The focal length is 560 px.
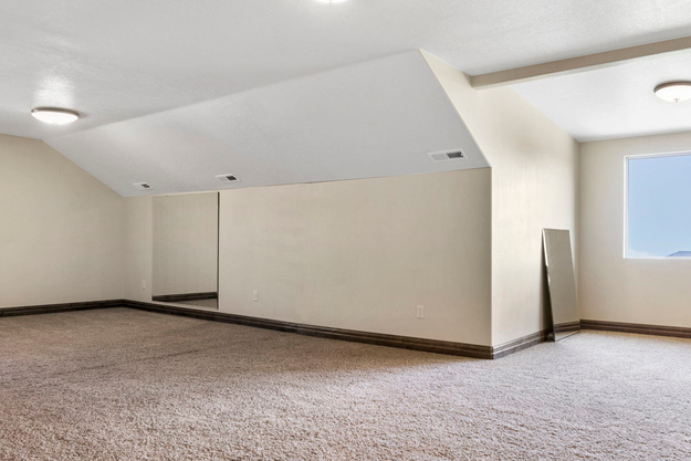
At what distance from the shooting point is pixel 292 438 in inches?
118

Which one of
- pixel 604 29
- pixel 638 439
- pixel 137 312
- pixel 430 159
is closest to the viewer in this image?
pixel 638 439

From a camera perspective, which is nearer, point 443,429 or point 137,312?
point 443,429

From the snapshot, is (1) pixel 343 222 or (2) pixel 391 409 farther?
(1) pixel 343 222

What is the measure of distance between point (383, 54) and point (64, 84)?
3003 mm

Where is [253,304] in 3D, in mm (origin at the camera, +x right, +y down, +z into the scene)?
(-1164, 947, 7033)

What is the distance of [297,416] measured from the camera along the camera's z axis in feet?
11.1

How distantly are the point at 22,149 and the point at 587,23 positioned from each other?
7457mm

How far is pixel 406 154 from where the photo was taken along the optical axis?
551cm

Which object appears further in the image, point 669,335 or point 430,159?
point 669,335

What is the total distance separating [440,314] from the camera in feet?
17.9

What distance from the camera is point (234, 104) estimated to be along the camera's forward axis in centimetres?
571

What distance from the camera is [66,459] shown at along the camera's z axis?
2666 mm

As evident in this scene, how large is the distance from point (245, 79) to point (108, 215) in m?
4.94

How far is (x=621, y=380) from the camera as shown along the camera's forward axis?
4400 millimetres

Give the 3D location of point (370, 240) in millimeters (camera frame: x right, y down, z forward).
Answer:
(271, 114, 5975)

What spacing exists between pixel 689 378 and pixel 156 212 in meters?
7.16

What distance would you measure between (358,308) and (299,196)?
61.4 inches

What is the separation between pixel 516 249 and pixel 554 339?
4.19ft

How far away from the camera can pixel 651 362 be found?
5.14 meters

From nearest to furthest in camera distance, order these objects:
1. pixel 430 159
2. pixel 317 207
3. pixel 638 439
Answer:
pixel 638 439 < pixel 430 159 < pixel 317 207

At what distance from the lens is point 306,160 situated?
6201 mm

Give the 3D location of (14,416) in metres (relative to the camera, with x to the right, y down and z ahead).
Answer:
(-2.00, 1.13, 3.33)
